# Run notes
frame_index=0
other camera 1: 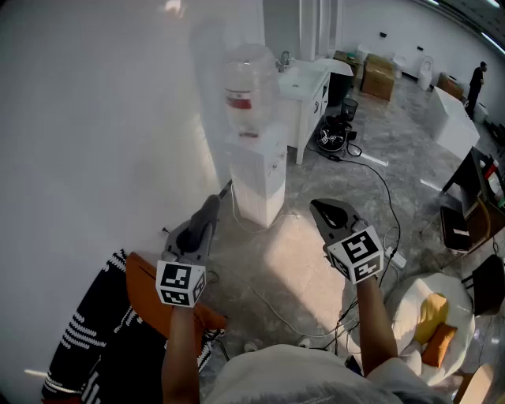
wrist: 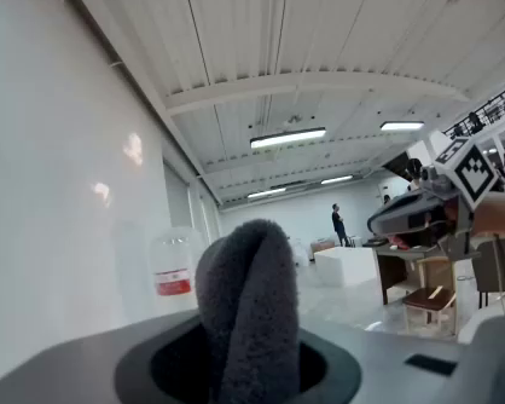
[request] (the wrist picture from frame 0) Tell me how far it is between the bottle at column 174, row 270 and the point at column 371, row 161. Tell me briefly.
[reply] Estimated: 5.85 metres.
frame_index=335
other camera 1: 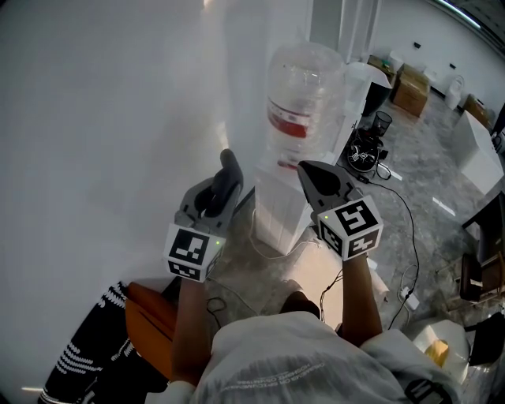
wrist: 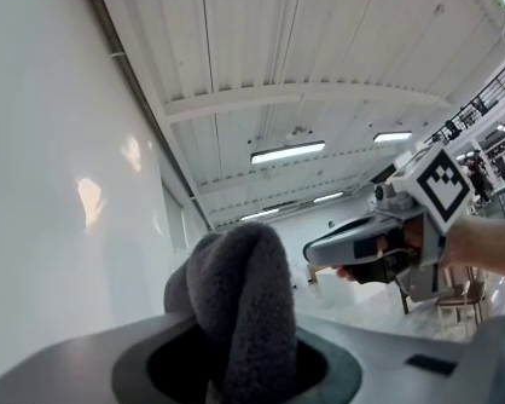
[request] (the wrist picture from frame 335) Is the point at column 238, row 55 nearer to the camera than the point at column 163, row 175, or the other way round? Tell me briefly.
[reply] The point at column 238, row 55 is nearer the lens.
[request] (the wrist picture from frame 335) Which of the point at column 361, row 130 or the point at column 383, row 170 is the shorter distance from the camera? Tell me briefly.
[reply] The point at column 361, row 130 is nearer the lens.
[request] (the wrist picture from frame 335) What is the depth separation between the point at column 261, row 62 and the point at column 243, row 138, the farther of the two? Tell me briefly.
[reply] 0.96 metres more distance.
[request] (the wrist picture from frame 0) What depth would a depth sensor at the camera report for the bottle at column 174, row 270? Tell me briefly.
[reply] The bottle at column 174, row 270 sits about 0.65 metres away.
